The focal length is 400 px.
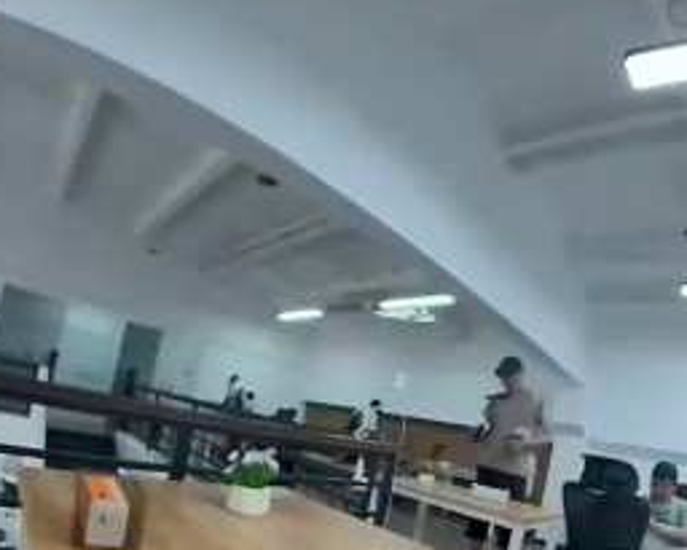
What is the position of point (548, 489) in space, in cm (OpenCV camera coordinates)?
(269.6, 257.5, 440.0)

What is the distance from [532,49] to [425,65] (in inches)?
28.81

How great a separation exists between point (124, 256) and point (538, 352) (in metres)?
6.371

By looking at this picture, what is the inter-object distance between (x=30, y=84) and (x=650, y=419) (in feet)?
25.454

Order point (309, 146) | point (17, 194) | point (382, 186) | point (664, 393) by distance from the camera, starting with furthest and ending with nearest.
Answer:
point (17, 194)
point (664, 393)
point (382, 186)
point (309, 146)

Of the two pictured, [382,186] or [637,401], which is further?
[637,401]

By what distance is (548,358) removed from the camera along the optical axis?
155.24 inches

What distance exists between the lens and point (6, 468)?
4.608 m

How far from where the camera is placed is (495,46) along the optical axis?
2.756 m

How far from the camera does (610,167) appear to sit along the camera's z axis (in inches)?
129.43

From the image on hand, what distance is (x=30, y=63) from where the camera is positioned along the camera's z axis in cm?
337.6

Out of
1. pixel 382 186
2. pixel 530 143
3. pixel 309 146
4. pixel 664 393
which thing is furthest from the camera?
pixel 664 393

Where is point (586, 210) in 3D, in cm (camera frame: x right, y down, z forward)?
(235.1, -72.9, 384.0)

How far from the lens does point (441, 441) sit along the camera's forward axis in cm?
548.4

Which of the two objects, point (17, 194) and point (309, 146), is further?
point (17, 194)

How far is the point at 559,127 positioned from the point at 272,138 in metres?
2.502

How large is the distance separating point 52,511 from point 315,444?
135.2 centimetres

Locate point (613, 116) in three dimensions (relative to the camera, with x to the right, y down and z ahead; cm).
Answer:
(202.1, -131.0, 291.3)

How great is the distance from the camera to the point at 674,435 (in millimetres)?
3802

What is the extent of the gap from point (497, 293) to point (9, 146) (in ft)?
19.460

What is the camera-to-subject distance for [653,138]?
2726 mm

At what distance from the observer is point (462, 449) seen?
17.247 feet

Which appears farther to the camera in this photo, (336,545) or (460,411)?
(460,411)
